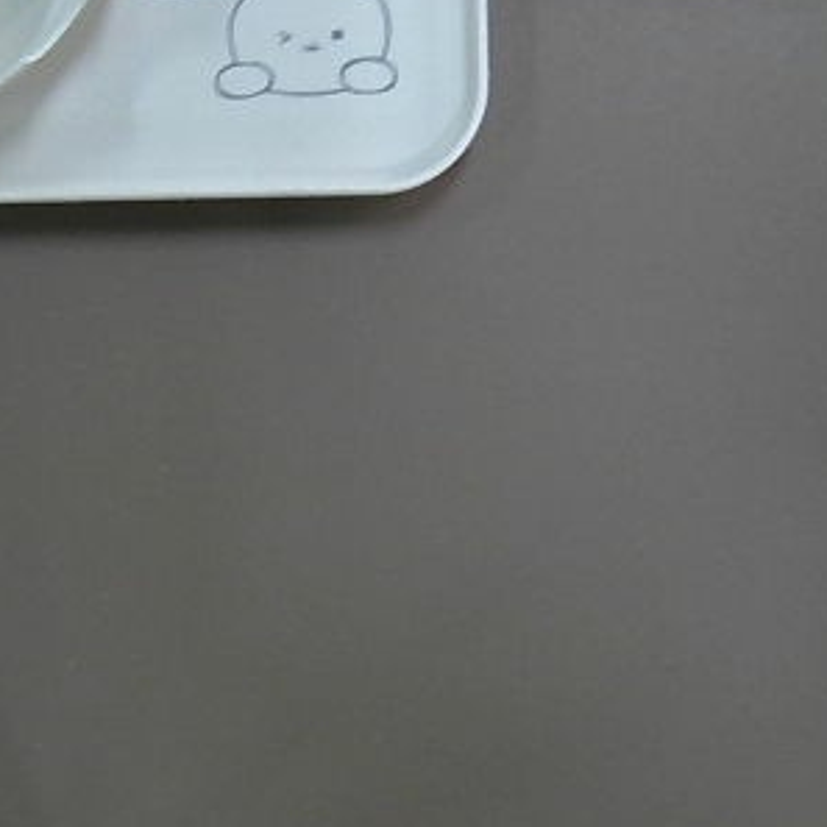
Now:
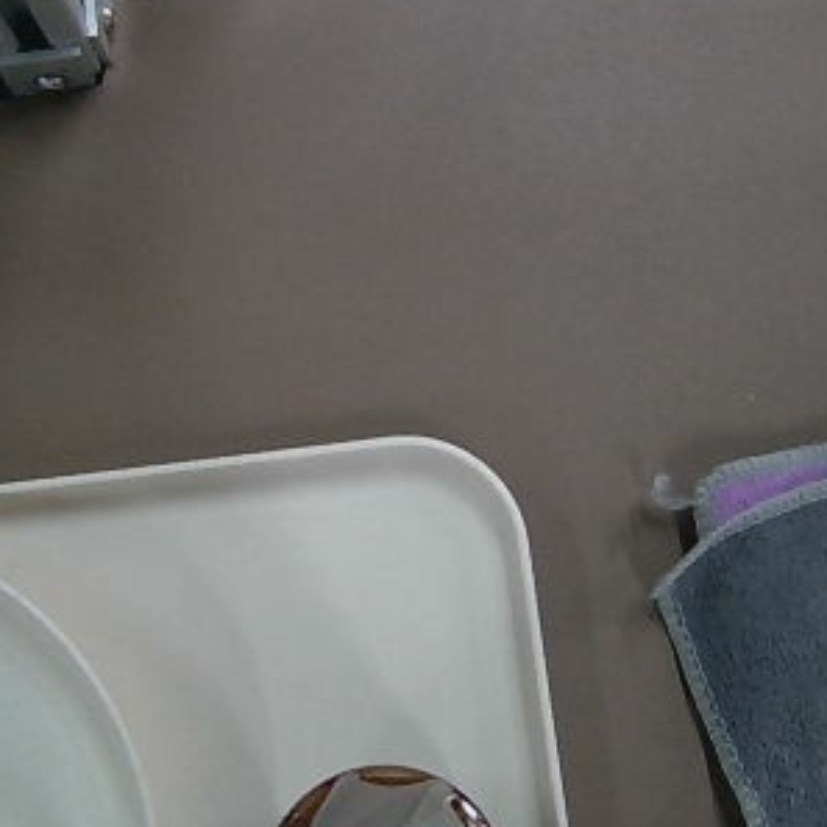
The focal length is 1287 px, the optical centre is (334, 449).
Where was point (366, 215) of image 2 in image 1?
out of view
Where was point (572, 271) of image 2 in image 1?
out of view
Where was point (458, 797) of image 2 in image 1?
out of view
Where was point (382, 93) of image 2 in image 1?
out of view
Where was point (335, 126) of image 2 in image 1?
out of view
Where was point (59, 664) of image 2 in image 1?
out of view
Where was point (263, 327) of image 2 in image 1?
out of view
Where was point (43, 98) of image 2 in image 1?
out of view
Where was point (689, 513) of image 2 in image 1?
out of view
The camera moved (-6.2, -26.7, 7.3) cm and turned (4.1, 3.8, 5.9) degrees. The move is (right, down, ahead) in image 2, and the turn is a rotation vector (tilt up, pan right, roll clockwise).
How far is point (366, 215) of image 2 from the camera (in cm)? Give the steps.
In image 1: out of view, so can't triangulate
Depth by eye ≈ 39.1 cm
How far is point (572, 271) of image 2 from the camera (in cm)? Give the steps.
In image 1: out of view, so can't triangulate
Depth by eye ≈ 38.7 cm
